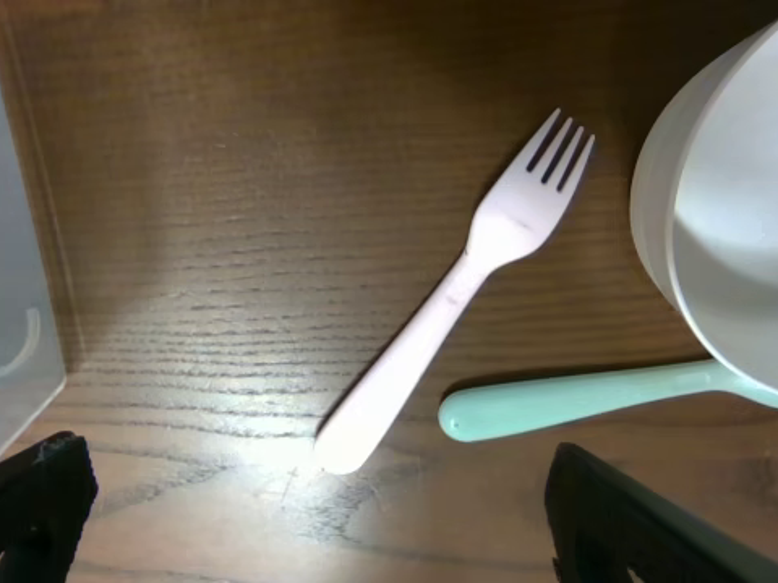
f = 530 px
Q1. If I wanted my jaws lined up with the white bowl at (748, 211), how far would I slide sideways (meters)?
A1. right by 0.151

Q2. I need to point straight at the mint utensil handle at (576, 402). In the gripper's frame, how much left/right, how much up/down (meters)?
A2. right by 0.101, then down by 0.052

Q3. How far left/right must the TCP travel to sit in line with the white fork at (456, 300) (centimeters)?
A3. right by 5.3

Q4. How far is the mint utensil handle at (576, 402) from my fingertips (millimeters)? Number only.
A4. 148

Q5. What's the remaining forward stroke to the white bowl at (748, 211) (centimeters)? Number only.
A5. 10.6

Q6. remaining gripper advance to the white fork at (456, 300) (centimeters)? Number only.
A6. 10.5

